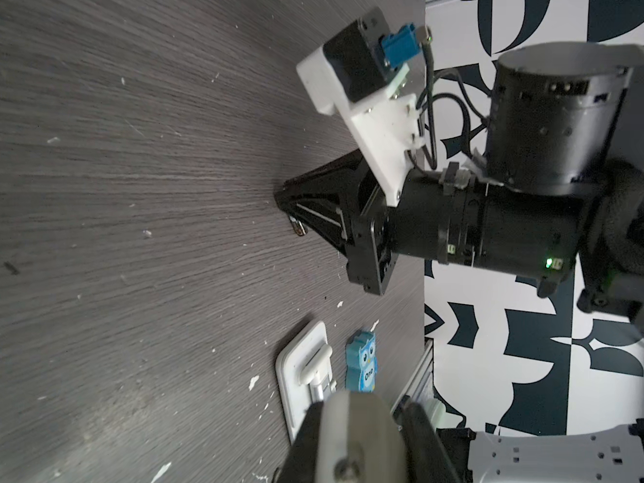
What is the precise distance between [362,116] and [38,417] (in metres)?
0.196

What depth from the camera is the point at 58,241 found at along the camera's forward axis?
155mm

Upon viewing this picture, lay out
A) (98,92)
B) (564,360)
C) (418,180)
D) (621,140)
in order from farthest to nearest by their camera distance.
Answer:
(564,360) > (418,180) > (98,92) > (621,140)

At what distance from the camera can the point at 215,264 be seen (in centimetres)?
22.3

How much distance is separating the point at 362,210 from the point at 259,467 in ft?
0.686

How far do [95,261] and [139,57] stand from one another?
98mm

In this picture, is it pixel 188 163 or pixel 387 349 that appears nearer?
pixel 188 163

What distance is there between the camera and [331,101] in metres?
0.172

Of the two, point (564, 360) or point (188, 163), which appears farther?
point (564, 360)

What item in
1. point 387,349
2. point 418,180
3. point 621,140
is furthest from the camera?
point 387,349

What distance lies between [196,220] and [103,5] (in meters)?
0.105

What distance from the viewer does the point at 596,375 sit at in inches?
23.30

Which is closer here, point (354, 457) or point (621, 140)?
point (354, 457)

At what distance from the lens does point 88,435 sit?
0.167 m

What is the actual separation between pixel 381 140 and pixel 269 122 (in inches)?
4.15

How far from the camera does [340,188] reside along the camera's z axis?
0.709 feet

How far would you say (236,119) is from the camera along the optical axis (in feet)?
0.767

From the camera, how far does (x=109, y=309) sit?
17.2cm

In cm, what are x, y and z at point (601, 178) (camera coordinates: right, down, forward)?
(13.6, -2.9, 14.2)

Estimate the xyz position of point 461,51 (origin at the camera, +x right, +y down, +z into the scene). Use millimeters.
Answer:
(301, -381, 659)

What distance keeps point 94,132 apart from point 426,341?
2.467ft

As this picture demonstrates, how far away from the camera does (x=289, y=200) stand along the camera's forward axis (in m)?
0.266

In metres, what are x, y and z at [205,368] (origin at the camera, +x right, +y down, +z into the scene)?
(-0.073, 0.076, 0.220)
